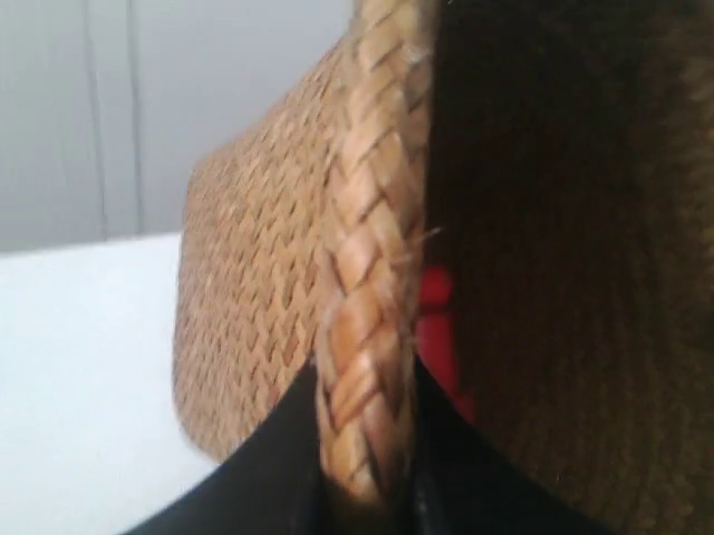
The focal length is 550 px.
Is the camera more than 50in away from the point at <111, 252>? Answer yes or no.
No.

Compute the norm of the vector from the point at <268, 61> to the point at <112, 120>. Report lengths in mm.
~327mm

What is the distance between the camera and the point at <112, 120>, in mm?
Around 1045mm.

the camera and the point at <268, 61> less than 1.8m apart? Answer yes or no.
Yes.

